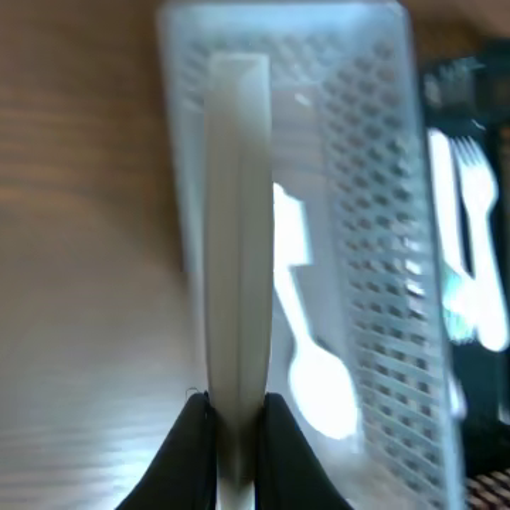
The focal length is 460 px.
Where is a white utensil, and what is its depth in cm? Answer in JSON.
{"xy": [322, 390], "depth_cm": 32.2}
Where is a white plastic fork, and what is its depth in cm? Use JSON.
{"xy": [476, 176], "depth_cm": 33.8}
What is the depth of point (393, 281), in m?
0.272
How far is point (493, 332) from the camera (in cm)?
34.7
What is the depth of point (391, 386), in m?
0.284
